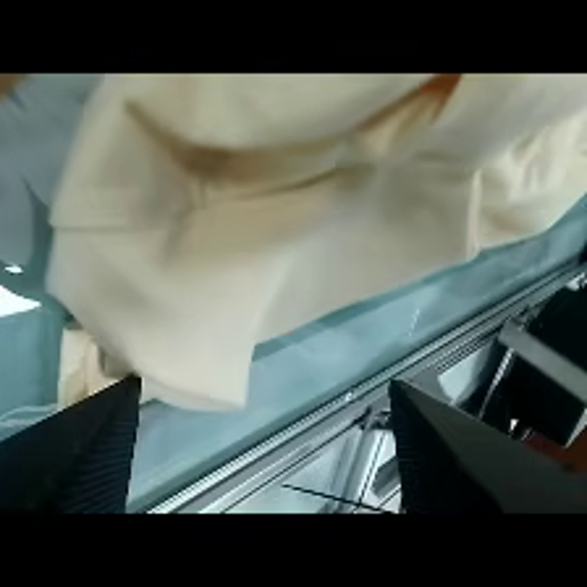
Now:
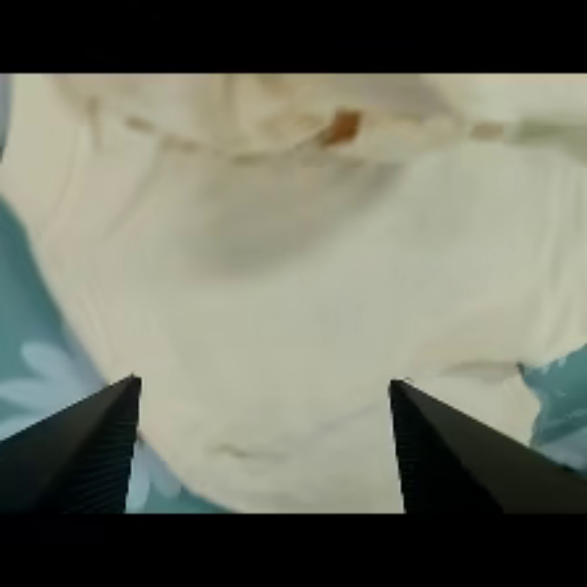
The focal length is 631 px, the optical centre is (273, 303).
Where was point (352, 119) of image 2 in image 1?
out of view
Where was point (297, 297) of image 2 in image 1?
out of view
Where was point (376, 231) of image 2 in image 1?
out of view
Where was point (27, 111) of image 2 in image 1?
out of view
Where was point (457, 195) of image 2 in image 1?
out of view
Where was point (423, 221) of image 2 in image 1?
out of view
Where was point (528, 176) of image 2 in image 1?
out of view
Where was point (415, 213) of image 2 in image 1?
out of view
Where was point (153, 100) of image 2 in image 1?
out of view
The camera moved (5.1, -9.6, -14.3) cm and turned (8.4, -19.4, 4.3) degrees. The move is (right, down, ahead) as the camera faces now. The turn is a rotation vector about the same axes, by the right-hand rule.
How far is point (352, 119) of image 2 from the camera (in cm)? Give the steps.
In image 1: out of view, so can't triangulate
Estimated depth ≈ 32.4 cm
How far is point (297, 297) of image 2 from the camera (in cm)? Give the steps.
In image 1: out of view, so can't triangulate
Estimated depth ≈ 33.5 cm
